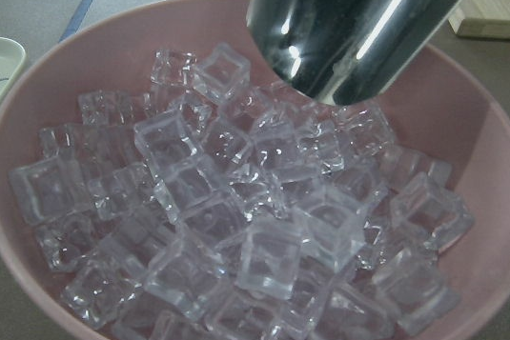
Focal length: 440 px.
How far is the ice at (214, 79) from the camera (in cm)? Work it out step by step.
Actual span ≈ 3.1 cm
Edges: (199, 93), (242, 56)
Span in pixels = √((242 − 199)² + (93 − 56)²) = 57 px
Distance = focal length × actual span ÷ span in pixels = 440 × 3.1 ÷ 57 = 23.9 cm
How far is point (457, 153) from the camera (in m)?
0.196
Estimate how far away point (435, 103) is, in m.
0.206
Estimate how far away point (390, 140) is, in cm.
21.7
